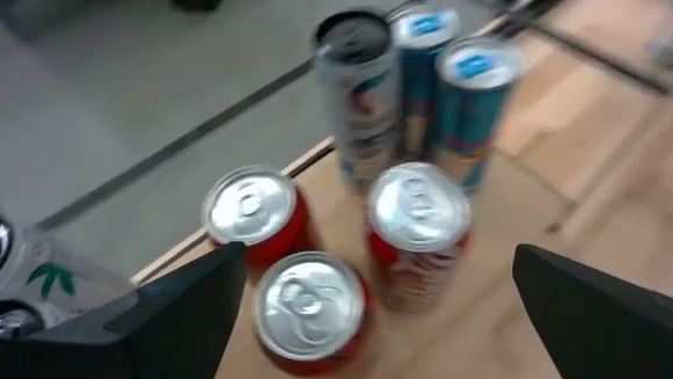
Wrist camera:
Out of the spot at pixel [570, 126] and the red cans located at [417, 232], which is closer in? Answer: The red cans located at [417, 232].
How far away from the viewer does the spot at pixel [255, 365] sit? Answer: 290 mm.
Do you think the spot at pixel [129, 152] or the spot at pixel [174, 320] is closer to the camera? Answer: The spot at pixel [174, 320].
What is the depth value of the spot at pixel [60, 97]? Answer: 1893 mm.
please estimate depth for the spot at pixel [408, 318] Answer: 290 mm.
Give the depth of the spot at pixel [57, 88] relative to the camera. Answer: 1934 mm.
